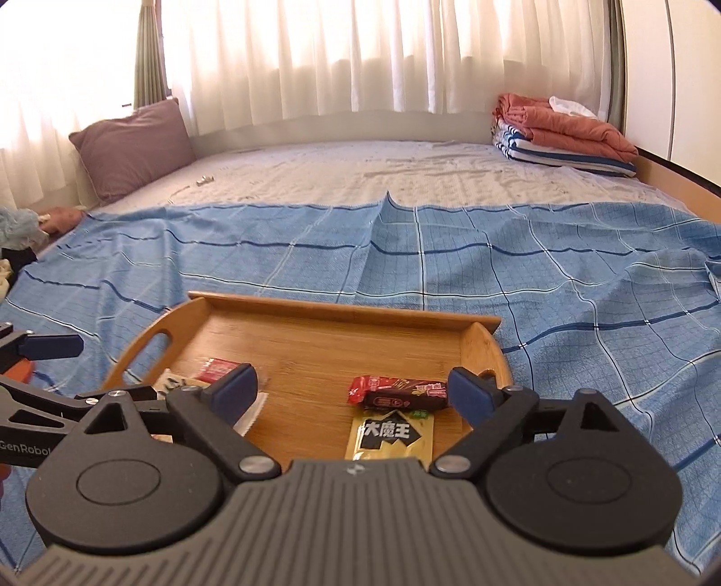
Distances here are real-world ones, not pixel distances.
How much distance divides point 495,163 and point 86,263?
4.067ft

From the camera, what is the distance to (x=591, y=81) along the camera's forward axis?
1.07 m

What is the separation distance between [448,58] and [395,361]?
139.9 cm

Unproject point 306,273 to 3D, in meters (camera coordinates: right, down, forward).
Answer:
(-0.072, -0.019, 0.469)

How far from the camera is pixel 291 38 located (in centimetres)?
121.9

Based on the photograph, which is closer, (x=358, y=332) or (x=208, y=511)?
(x=208, y=511)

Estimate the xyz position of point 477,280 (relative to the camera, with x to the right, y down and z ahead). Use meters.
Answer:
(0.162, -0.009, 0.434)

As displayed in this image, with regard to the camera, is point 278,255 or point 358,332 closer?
point 358,332

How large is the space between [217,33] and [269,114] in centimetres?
54.8

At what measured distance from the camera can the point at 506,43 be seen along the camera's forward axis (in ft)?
3.65

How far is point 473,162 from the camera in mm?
1061

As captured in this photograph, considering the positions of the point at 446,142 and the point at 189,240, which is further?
the point at 446,142

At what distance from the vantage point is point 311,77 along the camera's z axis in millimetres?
1325

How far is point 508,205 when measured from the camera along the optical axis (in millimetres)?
665

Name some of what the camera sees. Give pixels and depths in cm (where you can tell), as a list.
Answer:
- wooden tray (343, 311): 36.2 cm
- red Biscoff biscuit (216, 368)
- dark red snack bar (399, 391): 25.6 cm
- pillow (131, 144): 114.5 cm

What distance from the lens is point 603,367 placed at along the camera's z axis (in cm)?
27.2

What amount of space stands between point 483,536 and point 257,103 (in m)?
1.74

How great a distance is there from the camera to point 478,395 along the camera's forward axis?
10.3 centimetres
